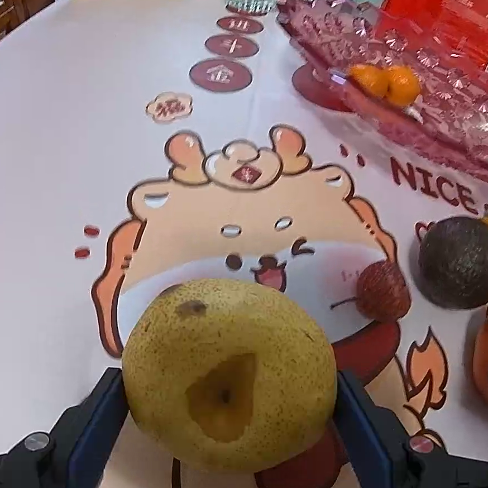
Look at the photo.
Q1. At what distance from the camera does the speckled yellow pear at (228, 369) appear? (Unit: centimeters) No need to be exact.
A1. 9 cm

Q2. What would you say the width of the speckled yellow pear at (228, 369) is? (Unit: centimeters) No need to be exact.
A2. 6 cm

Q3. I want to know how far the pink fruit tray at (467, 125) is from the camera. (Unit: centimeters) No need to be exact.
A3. 27 cm

